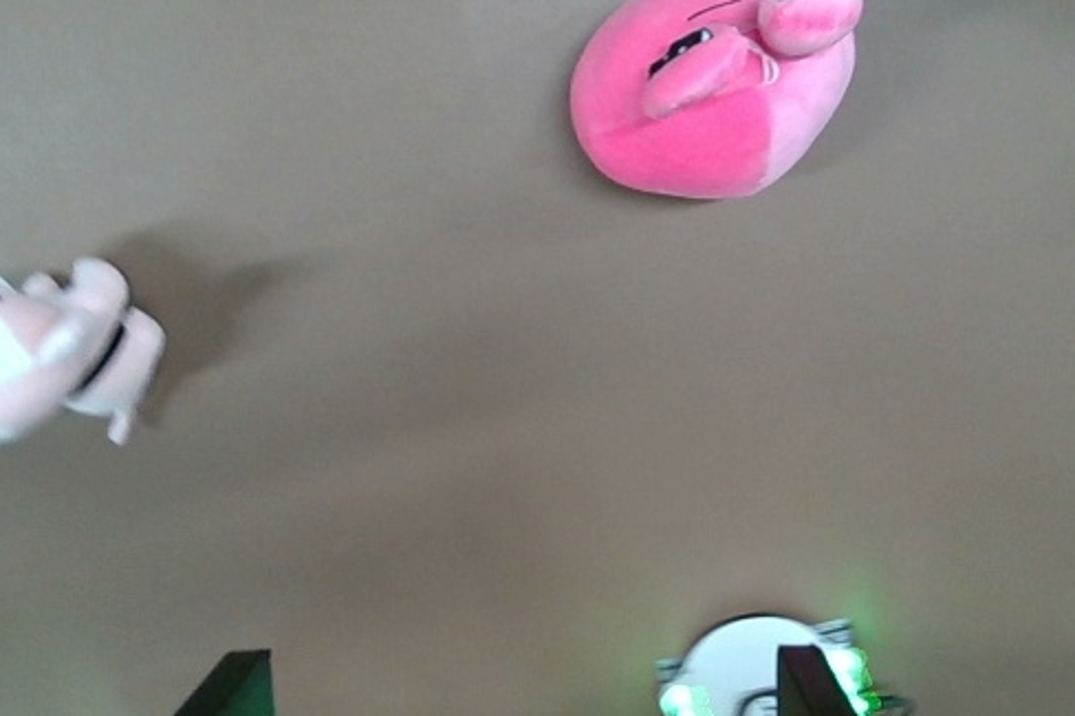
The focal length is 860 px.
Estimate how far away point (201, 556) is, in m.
0.773
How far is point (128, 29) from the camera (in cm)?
62.2
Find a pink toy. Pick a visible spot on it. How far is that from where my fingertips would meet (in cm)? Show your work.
Where the fingertips would meet: pixel (526, 659), depth ≈ 16.4 cm
Pink toy: pixel (712, 80), depth ≈ 45.0 cm
Ahead = object depth - fingertip depth = 45.0 - 16.4 = 28.6 cm
Right of the fingertips ≈ 8.0 cm
Down from the fingertips ≈ -20.2 cm
Total distance = √(ahead² + right² + down²) = √(28.6² + 8.0² + (-20.2)²) = 35.9 cm
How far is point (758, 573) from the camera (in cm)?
78.0
